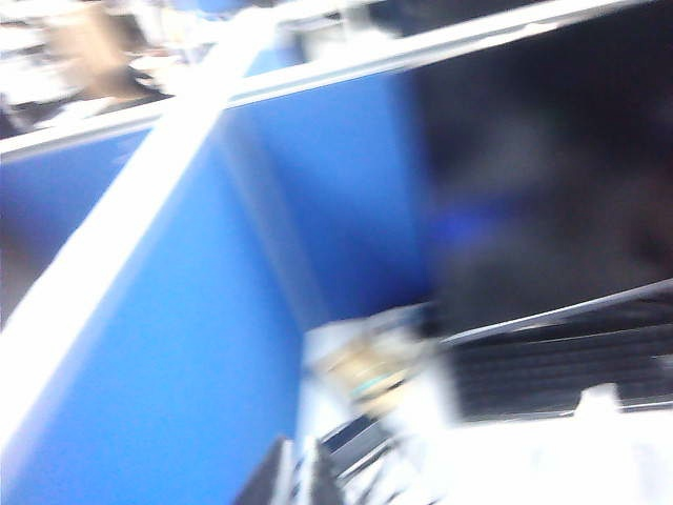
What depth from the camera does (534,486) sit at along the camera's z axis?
59.8 centimetres

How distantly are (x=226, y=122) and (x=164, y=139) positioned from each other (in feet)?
0.367

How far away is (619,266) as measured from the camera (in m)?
0.585

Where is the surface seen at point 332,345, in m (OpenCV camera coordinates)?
(-0.023, 0.166, 0.862)

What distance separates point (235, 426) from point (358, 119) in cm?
41.3

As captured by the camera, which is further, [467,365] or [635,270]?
[467,365]

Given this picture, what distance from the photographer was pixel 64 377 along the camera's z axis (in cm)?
28.4

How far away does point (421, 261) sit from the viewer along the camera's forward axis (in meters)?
0.809

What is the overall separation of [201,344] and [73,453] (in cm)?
18.1

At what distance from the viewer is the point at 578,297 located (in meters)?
0.608

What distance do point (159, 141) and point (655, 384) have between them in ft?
2.246

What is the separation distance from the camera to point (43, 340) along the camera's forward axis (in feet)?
0.965

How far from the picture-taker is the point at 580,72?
43.6 centimetres

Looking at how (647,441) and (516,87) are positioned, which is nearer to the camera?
(516,87)

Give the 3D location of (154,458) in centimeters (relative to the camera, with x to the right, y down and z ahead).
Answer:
(-14.1, 15.1, 35.4)

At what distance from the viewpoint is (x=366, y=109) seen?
63.9cm

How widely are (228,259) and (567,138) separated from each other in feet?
1.262

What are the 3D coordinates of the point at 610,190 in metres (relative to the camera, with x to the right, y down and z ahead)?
(0.285, -0.068, 0.517)

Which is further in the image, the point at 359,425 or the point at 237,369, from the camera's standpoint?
the point at 359,425

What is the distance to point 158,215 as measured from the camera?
16.58 inches

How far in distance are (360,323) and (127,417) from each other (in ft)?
1.923

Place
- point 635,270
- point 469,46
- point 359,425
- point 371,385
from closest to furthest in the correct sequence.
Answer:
point 469,46 < point 635,270 < point 359,425 < point 371,385

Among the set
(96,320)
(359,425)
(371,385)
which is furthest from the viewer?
(371,385)
